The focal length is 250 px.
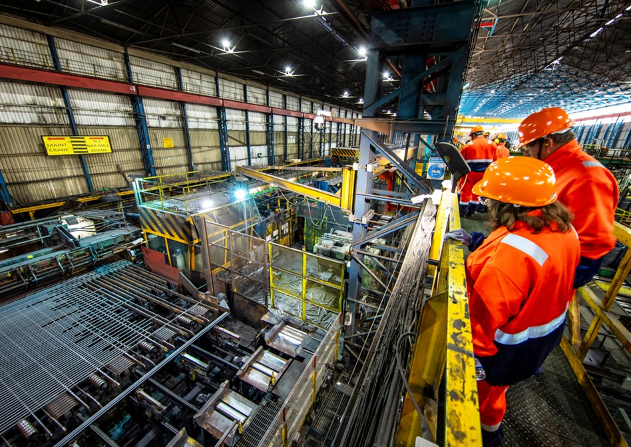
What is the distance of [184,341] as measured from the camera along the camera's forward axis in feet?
16.2

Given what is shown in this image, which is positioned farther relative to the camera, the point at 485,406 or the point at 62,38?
the point at 62,38

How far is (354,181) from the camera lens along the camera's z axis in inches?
210

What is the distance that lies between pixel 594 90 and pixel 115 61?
119 feet

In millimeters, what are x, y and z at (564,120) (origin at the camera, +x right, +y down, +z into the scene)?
(2412, -1008, 2506)

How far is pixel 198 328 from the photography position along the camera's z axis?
5.27 m

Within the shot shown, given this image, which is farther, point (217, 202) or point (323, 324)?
point (217, 202)

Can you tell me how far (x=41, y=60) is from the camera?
9.04 meters

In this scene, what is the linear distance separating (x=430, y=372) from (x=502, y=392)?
23.6 inches

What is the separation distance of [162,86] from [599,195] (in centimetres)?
1678

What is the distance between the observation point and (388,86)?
61.0 ft

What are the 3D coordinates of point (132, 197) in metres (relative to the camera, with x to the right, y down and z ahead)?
(-9.18, -1.32, 12.43)

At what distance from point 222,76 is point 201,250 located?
14.4m

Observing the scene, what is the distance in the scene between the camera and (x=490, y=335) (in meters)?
1.62

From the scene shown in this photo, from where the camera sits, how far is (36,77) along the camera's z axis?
28.5 feet

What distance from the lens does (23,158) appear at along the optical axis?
9.18 metres

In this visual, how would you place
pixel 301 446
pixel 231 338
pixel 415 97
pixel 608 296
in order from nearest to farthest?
pixel 608 296, pixel 301 446, pixel 415 97, pixel 231 338

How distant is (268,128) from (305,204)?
38.4 feet

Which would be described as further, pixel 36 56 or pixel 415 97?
pixel 36 56

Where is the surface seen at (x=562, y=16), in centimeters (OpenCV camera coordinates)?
(1209, -1021, 1257)

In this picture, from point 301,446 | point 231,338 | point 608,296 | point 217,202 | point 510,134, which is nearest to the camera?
point 608,296

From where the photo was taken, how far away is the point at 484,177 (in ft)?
6.03

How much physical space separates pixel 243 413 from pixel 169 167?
1401cm
